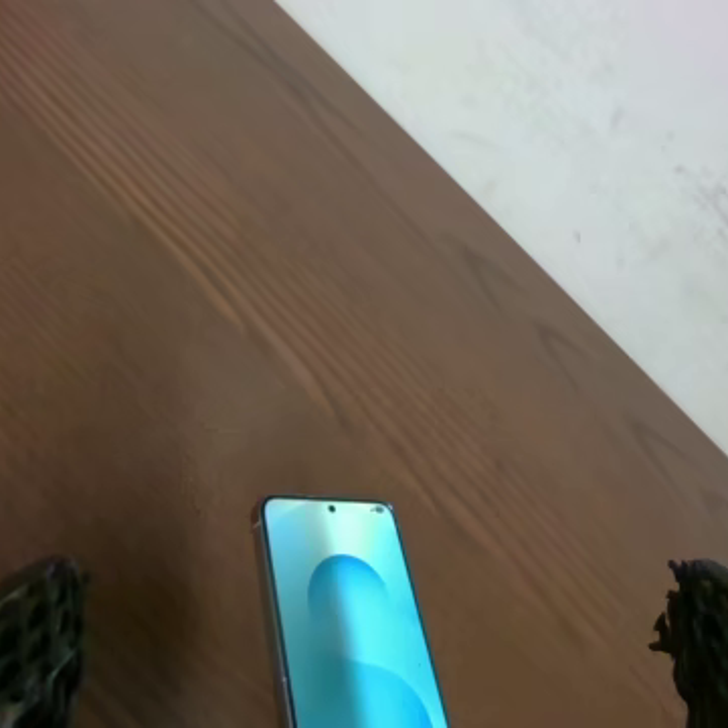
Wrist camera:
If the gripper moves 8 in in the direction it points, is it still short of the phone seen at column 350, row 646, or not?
no
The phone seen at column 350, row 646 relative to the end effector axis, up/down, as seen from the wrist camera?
Roughly 5.2 in down.
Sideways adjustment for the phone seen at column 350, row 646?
My estimate is 0.4 in to the left.
